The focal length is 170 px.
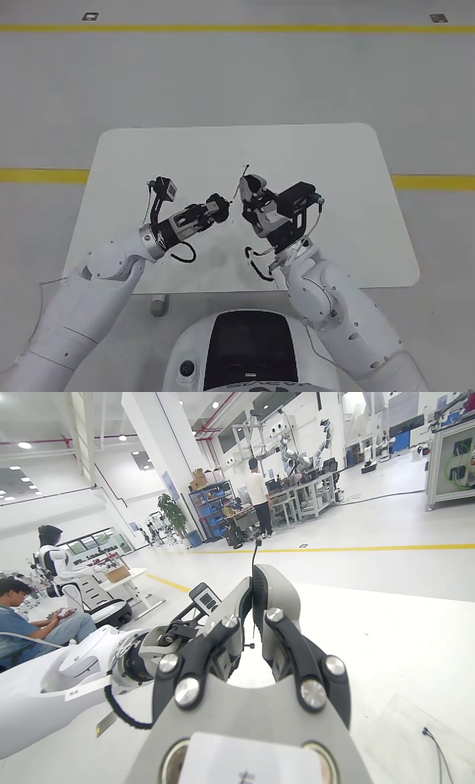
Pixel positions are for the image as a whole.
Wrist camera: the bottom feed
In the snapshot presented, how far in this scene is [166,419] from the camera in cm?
423.4

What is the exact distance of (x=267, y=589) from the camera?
10.0cm

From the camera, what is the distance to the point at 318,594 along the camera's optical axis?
61.2 cm

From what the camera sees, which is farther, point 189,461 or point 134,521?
point 134,521

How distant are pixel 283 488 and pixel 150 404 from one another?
3.756m

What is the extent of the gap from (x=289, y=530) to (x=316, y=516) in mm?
665

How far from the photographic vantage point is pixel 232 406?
5830 millimetres

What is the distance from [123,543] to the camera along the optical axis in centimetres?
607.0

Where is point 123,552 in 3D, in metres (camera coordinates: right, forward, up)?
(-4.698, 6.053, 0.852)

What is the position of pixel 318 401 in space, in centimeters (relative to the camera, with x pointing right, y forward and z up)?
(194.8, 477.1, 500.7)

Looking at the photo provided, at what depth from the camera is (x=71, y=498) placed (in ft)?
17.094

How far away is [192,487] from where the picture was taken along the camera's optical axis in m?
4.713

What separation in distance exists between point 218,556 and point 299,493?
8.026 ft

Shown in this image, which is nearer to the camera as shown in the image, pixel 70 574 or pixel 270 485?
pixel 70 574

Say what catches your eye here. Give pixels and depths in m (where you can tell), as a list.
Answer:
- desk (372, 634): 0.419 m
- zip tie (258, 543)

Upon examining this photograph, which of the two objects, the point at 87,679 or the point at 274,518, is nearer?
the point at 87,679

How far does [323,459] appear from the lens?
4.022 meters

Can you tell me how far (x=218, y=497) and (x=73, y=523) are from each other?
475.3cm
